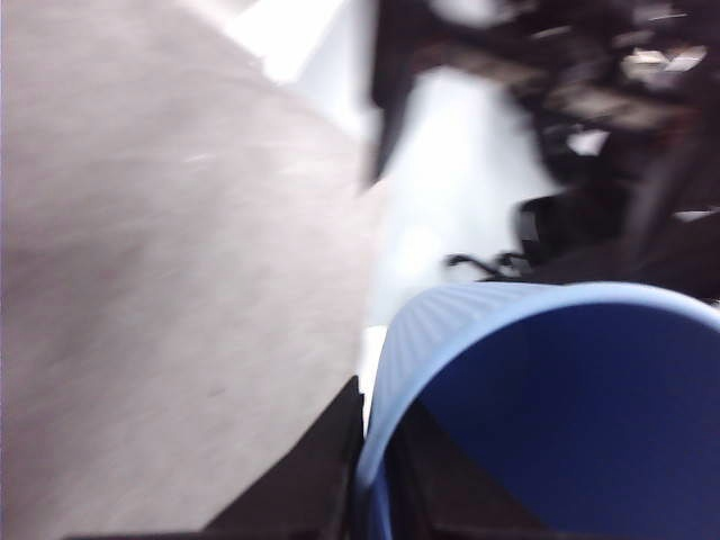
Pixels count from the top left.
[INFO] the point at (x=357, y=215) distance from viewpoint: 27.7 in
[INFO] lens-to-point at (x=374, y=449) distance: 3.5 in
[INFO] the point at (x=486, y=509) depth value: 2.9 in
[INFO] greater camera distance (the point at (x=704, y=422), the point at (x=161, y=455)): the point at (x=161, y=455)
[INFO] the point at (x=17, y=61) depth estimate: 20.1 in
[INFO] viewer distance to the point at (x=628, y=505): 5.1 in
